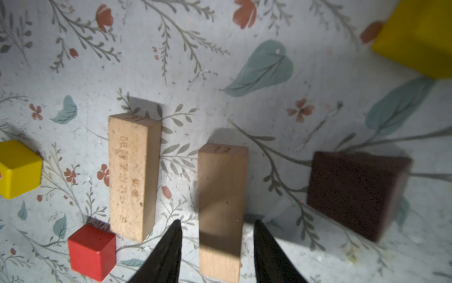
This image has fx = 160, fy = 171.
**Question:** Is the tan plank at pixel column 221, row 186 left or right of the gripper, and by how much? Answer in a sentence.
**Answer:** Centering the tool tip on the tan plank at pixel column 221, row 186 calls for a sideways translation of 0.3 centimetres right.

**Question:** In image space from the wrist cam, does the gripper go up or down toward the tan plank at pixel column 221, row 186? Answer in a sentence.
**Answer:** For the jaws to point directly at the tan plank at pixel column 221, row 186, the camera frame direction is up.

